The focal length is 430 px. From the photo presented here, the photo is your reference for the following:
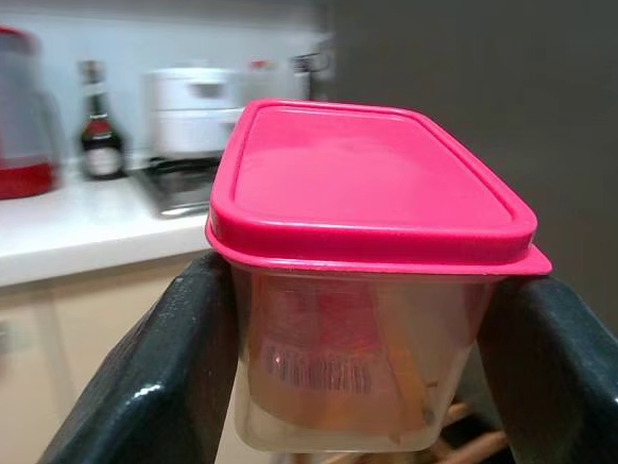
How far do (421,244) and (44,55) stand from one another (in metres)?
1.10

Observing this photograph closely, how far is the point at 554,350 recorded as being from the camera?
0.07m

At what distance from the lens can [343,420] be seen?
0.11 metres

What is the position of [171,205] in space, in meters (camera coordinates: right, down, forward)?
(-0.203, -0.039, 0.642)

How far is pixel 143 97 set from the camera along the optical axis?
41.13 inches

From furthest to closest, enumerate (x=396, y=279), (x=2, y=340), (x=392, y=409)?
(x=2, y=340)
(x=392, y=409)
(x=396, y=279)

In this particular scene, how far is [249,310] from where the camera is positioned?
0.280 ft

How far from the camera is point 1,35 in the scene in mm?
770

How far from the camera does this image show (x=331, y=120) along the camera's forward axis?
0.14 meters

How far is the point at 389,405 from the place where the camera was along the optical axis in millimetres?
103

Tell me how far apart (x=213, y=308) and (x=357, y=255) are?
0.03 m

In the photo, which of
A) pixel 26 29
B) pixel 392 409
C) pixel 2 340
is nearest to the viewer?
pixel 392 409

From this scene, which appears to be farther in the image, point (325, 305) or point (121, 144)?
point (121, 144)

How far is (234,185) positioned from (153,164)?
89.8cm

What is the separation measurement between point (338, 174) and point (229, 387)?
5.2cm

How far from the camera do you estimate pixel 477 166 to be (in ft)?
0.35

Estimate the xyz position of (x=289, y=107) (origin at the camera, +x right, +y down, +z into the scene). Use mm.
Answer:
(-7, -43, 148)

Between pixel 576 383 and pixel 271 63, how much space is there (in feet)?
4.03

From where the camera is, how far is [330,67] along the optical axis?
1.969 feet

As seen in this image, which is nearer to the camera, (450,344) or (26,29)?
(450,344)

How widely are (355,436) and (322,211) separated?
6.4 centimetres

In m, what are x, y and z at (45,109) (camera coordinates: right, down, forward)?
(-0.501, -0.232, 0.828)

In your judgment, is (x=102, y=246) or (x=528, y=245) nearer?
(x=528, y=245)
